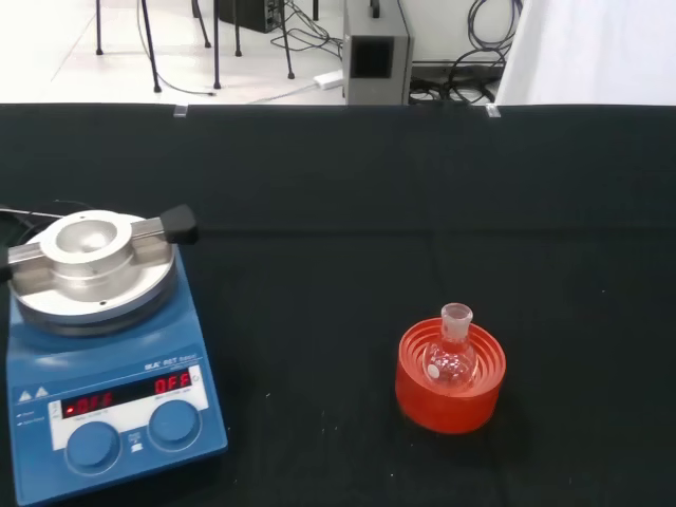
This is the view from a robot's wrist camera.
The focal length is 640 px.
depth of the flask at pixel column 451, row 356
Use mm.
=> 569 millimetres
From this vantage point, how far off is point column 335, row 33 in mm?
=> 3194 millimetres
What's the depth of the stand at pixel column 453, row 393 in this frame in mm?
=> 549 millimetres
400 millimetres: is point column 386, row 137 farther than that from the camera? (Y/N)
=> Y
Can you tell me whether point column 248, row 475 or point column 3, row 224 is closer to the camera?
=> point column 248, row 475
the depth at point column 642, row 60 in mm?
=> 1442 millimetres
